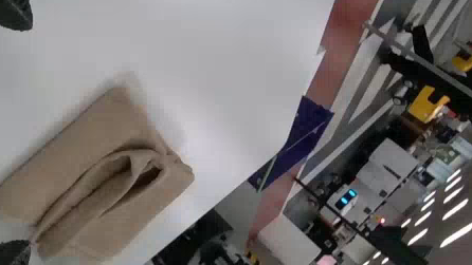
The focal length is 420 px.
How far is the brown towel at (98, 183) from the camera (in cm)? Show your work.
True size ≈ 18.2 cm
Edge pixels: (35, 238), (158, 133)
Size in the image = √((158 − 35)² + (238 − 133)²) = 162 px
Depth = focal length × true size ÷ size in the image = 420 × 18.2 ÷ 162 = 47.2 cm
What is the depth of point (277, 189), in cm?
557.8
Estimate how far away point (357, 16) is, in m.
3.34
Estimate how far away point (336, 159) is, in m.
7.30
